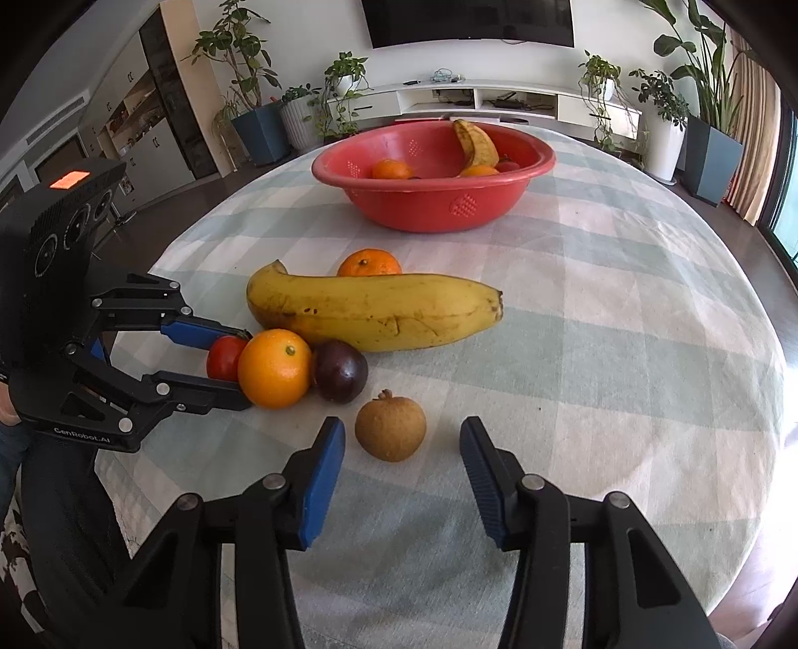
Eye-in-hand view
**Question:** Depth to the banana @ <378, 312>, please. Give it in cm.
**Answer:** 12.5 centimeters

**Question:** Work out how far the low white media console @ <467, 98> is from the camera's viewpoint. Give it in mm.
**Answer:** 1510 millimeters

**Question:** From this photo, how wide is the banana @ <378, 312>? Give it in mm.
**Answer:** 34 millimeters

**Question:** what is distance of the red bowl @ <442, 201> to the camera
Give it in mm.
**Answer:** 168 millimeters

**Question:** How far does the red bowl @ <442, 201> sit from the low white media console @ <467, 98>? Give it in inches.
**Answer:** 82.9 inches

